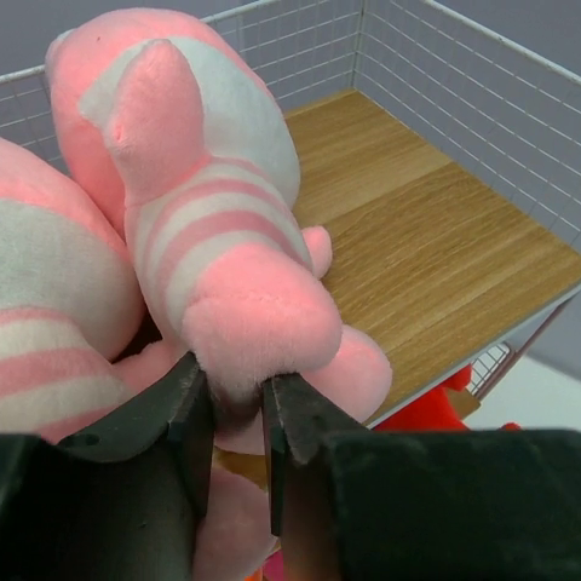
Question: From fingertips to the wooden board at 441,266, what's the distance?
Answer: Roughly 12.5 cm.

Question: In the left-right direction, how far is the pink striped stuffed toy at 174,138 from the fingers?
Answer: Estimate: 1.6 cm to the left.

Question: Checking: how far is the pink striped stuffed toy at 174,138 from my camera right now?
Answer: About 12.8 cm from the camera.

